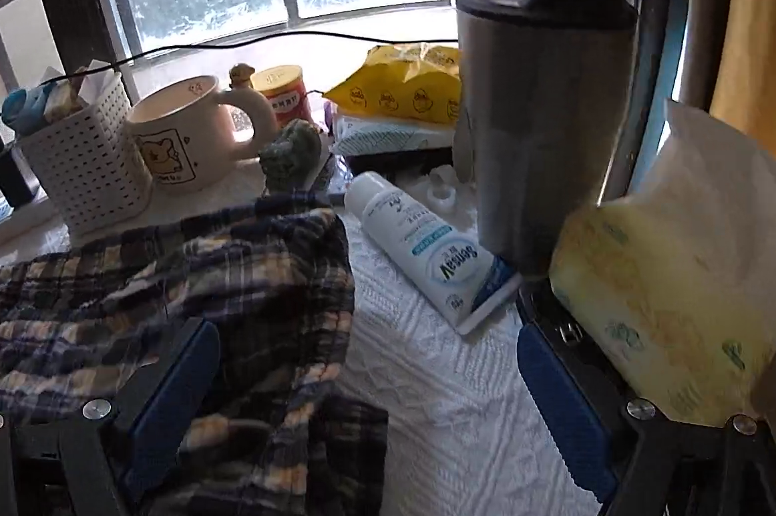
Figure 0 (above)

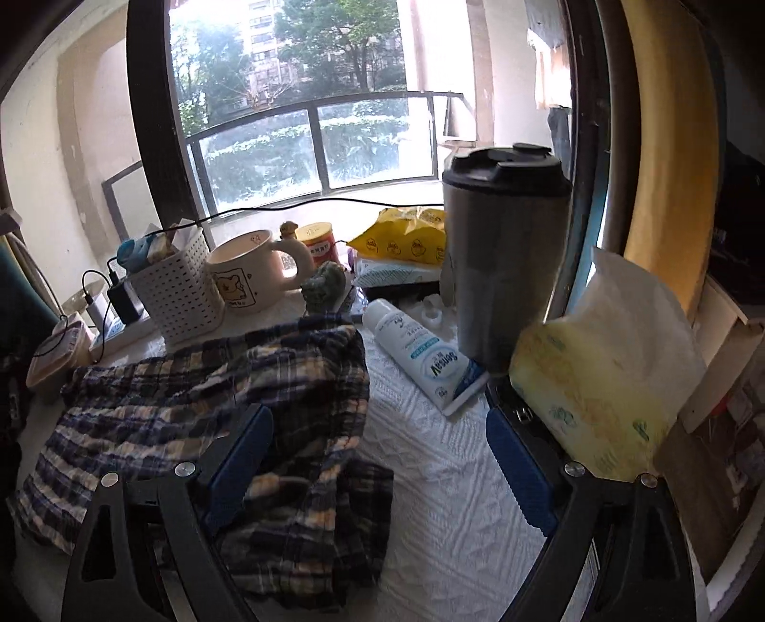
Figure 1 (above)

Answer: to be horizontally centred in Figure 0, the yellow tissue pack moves left.
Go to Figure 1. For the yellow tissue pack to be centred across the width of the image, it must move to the left.
